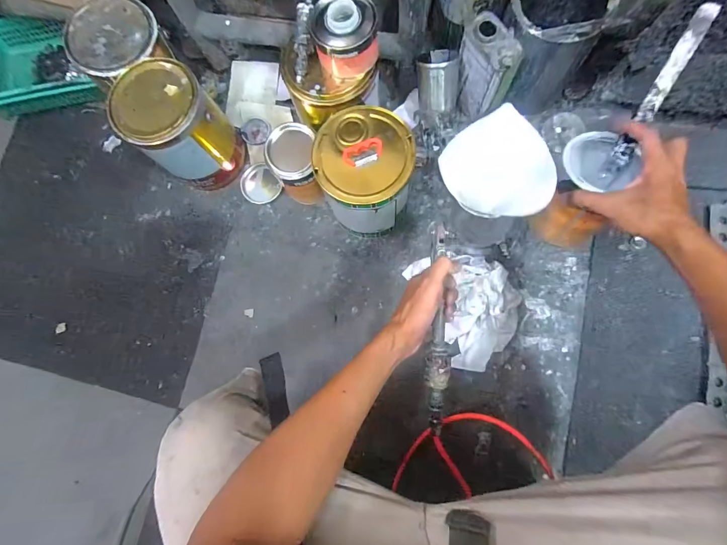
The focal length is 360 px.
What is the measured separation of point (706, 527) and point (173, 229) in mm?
883

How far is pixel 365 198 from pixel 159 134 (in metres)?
0.358

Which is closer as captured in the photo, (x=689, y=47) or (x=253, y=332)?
(x=689, y=47)

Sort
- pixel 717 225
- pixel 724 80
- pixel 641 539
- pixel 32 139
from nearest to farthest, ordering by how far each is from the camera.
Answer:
pixel 641 539 < pixel 724 80 < pixel 717 225 < pixel 32 139

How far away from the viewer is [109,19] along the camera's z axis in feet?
2.020

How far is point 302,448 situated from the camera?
0.312 m

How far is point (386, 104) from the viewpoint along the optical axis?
0.793 metres

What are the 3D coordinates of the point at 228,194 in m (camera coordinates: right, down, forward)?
(-0.299, -0.172, 0.788)

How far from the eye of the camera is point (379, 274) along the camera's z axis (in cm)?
72.1

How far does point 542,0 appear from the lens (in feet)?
2.192

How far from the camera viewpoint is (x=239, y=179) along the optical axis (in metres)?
0.781

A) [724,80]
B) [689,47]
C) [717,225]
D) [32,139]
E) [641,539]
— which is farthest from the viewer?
[32,139]

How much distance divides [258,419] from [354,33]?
53.7 cm

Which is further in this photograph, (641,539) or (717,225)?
(717,225)

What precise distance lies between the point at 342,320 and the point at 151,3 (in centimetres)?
80.7

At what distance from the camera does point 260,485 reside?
28.3 cm

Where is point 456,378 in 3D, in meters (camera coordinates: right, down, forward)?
(0.174, 0.200, 0.672)

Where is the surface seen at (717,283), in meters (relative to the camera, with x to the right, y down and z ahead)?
(0.330, 0.010, 0.333)

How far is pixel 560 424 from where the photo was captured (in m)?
0.647

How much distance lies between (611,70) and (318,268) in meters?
0.659

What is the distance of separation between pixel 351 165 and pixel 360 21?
0.203 meters

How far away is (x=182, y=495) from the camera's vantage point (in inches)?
12.70
